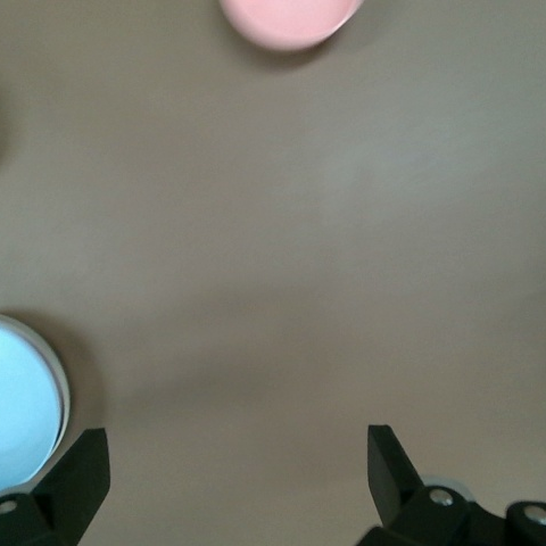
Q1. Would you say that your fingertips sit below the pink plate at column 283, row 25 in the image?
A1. Yes

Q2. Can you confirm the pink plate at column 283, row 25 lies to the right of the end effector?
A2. Yes

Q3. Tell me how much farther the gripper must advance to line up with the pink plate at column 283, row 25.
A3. 32.3 centimeters

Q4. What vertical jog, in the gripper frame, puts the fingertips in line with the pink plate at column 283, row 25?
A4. Up 28.2 centimeters

